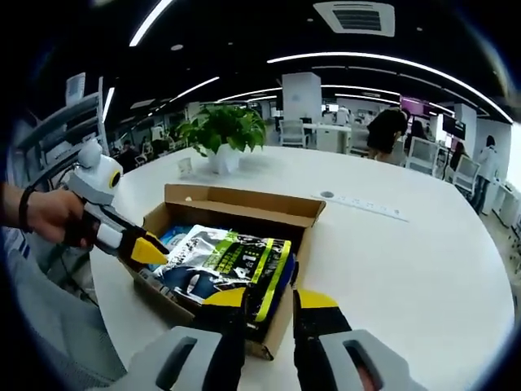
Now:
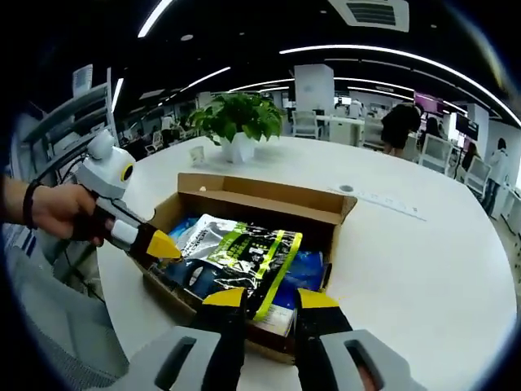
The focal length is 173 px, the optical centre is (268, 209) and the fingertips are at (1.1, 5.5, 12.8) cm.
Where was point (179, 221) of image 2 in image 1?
[167, 230]
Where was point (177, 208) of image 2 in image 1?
[164, 217]
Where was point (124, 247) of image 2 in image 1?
[111, 252]
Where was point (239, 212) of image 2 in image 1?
[223, 220]
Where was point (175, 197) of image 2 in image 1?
[162, 207]
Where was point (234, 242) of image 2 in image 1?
[227, 250]
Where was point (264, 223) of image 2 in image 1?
[247, 230]
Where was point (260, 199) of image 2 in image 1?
[243, 208]
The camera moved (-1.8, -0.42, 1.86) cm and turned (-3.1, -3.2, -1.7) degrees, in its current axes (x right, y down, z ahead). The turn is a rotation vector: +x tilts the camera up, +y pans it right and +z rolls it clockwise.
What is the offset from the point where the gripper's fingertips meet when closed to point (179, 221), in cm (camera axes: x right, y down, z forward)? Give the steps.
Match in image 1: (167, 230)
Lens distortion: too large to triangulate
Depth ≈ 31.4 cm
Right of the camera ≈ -17.9 cm
Down from the camera ≈ 2.6 cm
From the fingertips = (right, down, depth) − fingertips = (-17.9, 2.6, 31.4) − (1.1, 5.5, 12.8) = (-19.0, -2.9, 18.6) cm
Would the fingertips close on that exact spot? no
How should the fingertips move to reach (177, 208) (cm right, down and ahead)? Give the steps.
Match in image 1: (164, 217)
Lens distortion: too large to triangulate
Depth ≈ 30.4 cm
Right of the camera ≈ -17.9 cm
Down from the camera ≈ -0.2 cm
From the fingertips = (right, down, depth) − fingertips = (-17.9, -0.2, 30.4) − (1.1, 5.5, 12.8) = (-19.0, -5.7, 17.6) cm
Would the fingertips close on that exact spot? no
